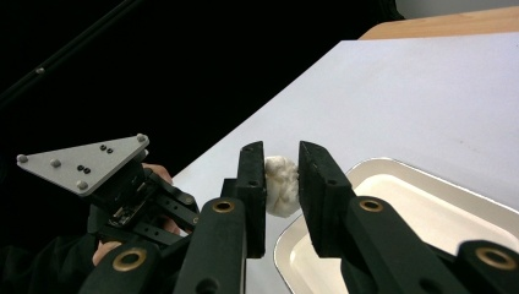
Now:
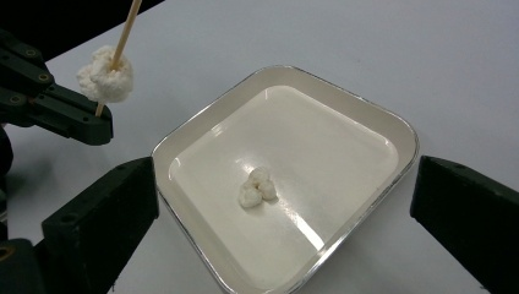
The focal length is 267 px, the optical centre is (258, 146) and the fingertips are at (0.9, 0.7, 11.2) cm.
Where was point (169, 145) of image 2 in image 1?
[288, 237]
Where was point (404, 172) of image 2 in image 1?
out of view
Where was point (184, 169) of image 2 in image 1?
[300, 257]
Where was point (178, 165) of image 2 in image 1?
[294, 254]
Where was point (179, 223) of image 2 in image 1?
out of view
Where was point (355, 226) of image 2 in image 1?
out of view
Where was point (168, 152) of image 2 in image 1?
[287, 243]
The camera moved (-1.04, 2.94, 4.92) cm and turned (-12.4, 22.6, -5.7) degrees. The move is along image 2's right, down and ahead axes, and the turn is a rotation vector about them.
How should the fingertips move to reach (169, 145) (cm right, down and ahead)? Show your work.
Same point in image 1: (288, 237)
Lens distortion: small
Corrected for the turn = (288, 237) rotated by (12.4, -22.6, 5.7) degrees = (175, 175)
Disparity in y = 175 − 145 = 30 px
Pixels from centre = 175 − 146 = 29 px
Depth = (focal length × move down − pixels from centre × move ahead) ÷ disparity = (267 × 2.94 − 29 × 4.92) ÷ 30 = (784.98 − 142.68) ÷ 30 = 642.3 ÷ 30 = 21.4 cm
Right of the camera = (x − centre x) × depth ÷ focal length = (169 − 258) × 21.4 ÷ 267 = -7.1 cm
Down from the camera = (y − centre y) × depth ÷ focal length = (145 − 146) × 21.4 ÷ 267 = -0.1 cm
From the fingertips = (right, down, depth) − fingertips = (-7.1, -0.1, 21.4) − (0.9, 0.7, 11.2) = (-8.0, -0.8, 10.2) cm
If I closed now, would that point be between the fingertips? no
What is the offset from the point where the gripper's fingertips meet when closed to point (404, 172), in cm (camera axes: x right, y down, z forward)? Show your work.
Same point in image 1: out of view, so can't triangulate
Estimated depth ≈ 15.0 cm
Right of the camera = (x − centre x) × depth ÷ focal length = (404 − 258) × 15.0 ÷ 267 = 8.2 cm
Down from the camera = (y − centre y) × depth ÷ focal length = (172 − 146) × 15.0 ÷ 267 = 1.5 cm
From the fingertips = (right, down, depth) − fingertips = (8.2, 1.5, 15.0) − (0.9, 0.7, 11.2) = (7.3, 0.8, 3.8) cm
If I closed now, would that point be between the fingertips? no
